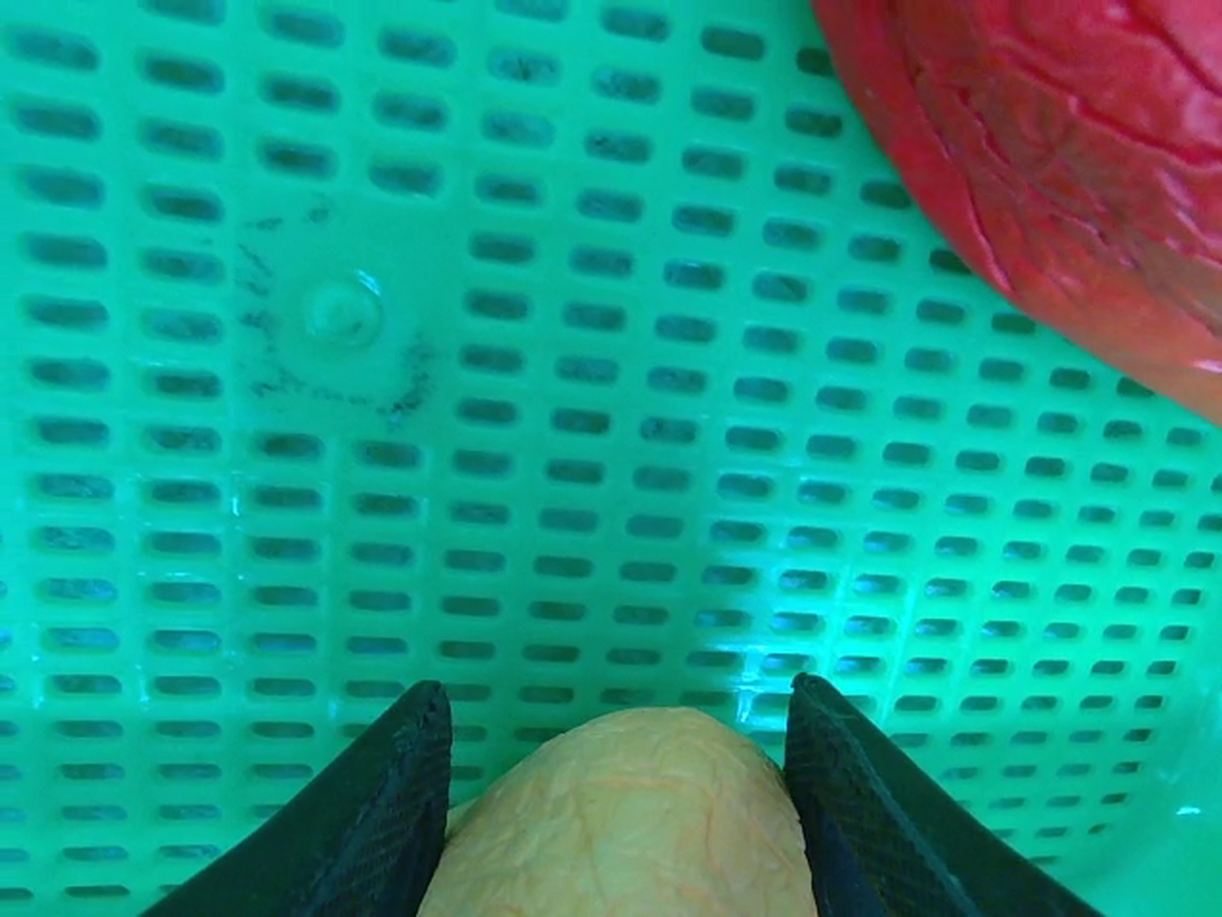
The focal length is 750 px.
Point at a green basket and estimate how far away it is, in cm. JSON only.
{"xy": [520, 352], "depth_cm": 9.1}
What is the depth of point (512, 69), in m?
0.082
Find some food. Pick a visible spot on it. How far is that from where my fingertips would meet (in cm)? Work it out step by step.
Where the fingertips would meet: at (619, 719), depth ≈ 9.6 cm
Food: at (642, 812), depth ≈ 8.0 cm
Forward = object depth - fingertip depth = 8.0 - 9.6 = -1.6 cm
Right of the fingertips ≈ 0.2 cm
Down from the fingertips ≈ 0.5 cm
Straight-line distance = sqrt(forward^2 + right^2 + down^2) = sqrt((-1.6)^2 + 0.2^2 + 0.5^2) = 1.7 cm
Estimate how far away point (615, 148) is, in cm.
8.7
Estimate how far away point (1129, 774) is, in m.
0.131
